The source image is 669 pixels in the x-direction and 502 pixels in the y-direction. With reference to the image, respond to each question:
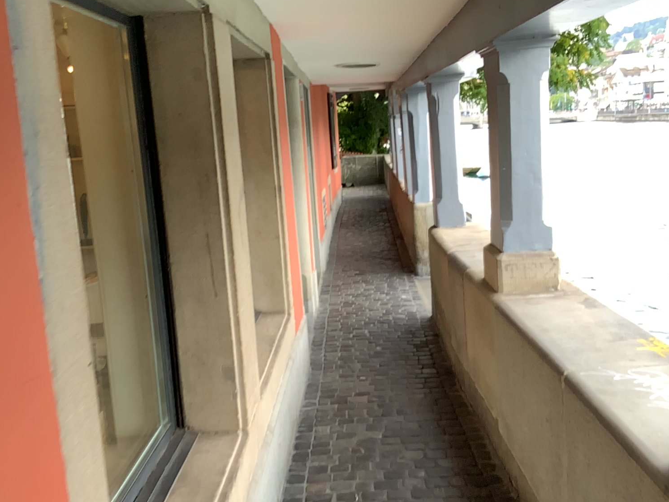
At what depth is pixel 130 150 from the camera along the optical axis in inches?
92.3

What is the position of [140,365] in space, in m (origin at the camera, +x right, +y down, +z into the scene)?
(-0.66, 0.39, 2.46)

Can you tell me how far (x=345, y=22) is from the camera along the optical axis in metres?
4.00

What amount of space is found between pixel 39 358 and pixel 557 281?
8.82ft

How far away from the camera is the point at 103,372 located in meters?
2.37

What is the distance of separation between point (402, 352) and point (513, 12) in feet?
8.58

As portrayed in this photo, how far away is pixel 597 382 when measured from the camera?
208 cm

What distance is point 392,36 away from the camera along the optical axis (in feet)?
14.9

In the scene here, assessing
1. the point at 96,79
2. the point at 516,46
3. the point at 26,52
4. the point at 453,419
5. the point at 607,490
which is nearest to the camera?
the point at 26,52

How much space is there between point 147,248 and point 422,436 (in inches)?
68.7

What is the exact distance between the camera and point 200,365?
2.43 m

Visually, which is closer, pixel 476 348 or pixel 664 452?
pixel 664 452

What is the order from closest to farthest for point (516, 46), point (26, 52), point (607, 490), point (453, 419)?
point (26, 52), point (607, 490), point (516, 46), point (453, 419)

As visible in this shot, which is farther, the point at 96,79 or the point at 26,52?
the point at 96,79

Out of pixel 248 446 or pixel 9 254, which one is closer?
pixel 9 254

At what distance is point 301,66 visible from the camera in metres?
4.89

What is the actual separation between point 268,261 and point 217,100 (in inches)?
66.3

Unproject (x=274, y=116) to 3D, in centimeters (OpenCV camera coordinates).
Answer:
(-32, -72, 386)

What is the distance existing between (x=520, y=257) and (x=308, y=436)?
4.40 ft

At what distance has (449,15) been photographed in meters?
3.89

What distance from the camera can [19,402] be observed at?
0.88 m

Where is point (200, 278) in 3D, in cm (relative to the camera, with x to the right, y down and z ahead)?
(-44, 9, 238)

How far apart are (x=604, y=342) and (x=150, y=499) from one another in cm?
151
